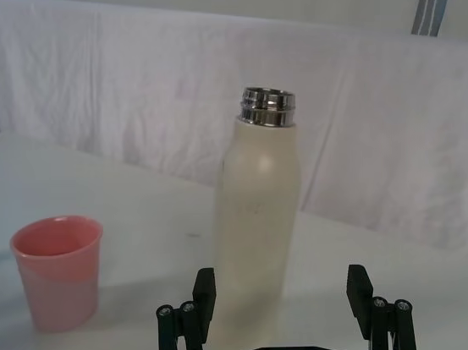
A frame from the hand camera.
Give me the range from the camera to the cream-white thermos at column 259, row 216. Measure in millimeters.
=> Roughly 237 mm
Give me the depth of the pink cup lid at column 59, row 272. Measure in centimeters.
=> Roughly 26.4 cm
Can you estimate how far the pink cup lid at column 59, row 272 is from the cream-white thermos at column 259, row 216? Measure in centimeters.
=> Roughly 17.0 cm
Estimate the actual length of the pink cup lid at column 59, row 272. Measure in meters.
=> Roughly 0.100 m
